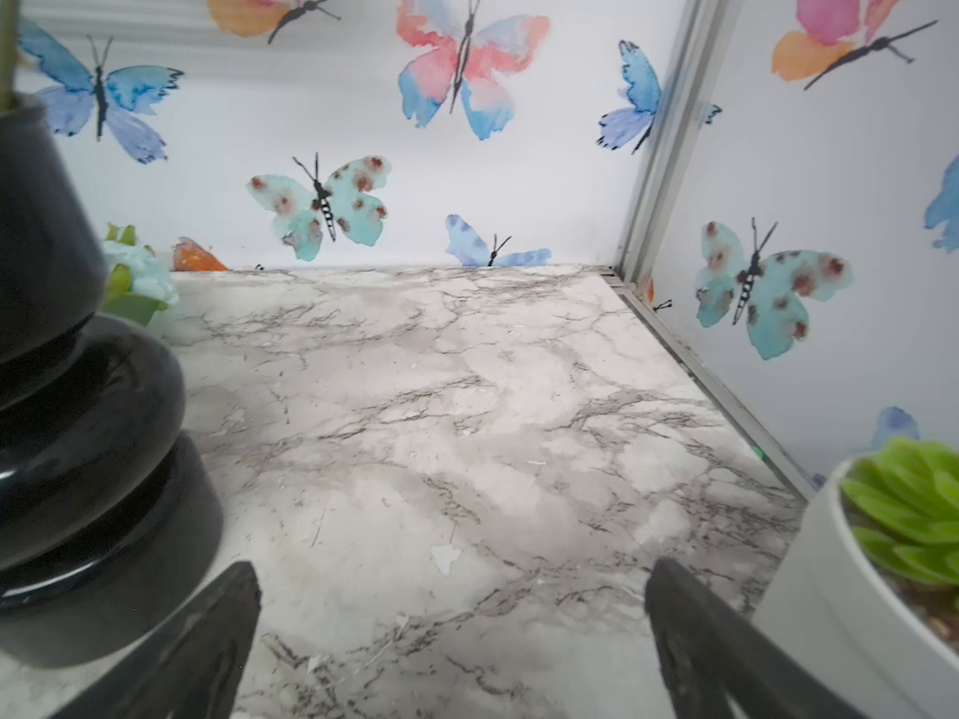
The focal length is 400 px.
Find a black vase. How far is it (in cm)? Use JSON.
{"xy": [41, 505], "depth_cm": 11.7}
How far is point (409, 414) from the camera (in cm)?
28.0
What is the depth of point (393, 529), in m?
0.215
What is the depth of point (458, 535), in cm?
21.5
